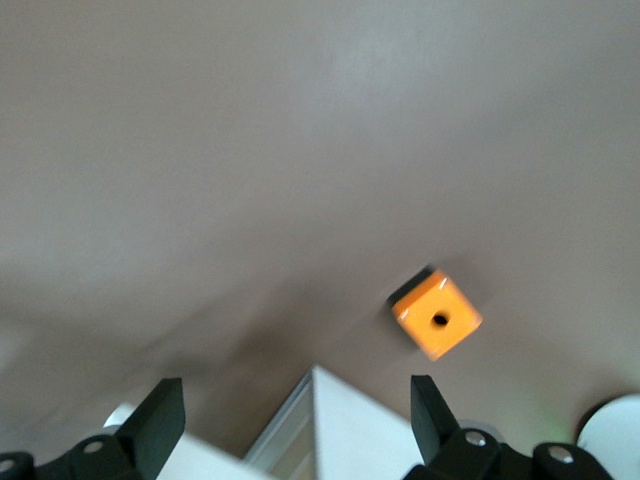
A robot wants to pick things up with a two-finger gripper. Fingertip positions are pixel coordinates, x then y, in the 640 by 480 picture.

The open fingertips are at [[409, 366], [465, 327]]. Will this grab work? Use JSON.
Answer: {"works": false, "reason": "finger_hits_object"}

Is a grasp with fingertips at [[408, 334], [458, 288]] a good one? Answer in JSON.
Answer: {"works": true}

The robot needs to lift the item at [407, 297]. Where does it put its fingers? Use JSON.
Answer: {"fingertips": [[405, 331], [460, 288]]}

